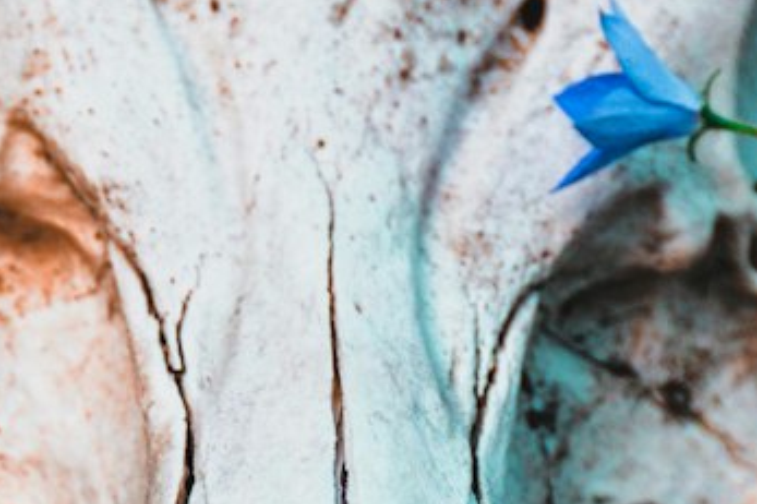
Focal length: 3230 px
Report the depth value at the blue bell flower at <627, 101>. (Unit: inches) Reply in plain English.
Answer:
The blue bell flower at <627, 101> is at a depth of 12.9 inches.
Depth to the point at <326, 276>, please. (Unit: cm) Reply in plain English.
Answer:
From the viewpoint of this photo, the point at <326, 276> is 31.2 centimetres away.
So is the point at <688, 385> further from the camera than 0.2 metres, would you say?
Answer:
Yep.
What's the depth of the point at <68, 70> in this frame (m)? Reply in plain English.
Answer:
The depth of the point at <68, 70> is 0.334 metres.
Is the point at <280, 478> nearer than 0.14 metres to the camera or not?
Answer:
Nope.
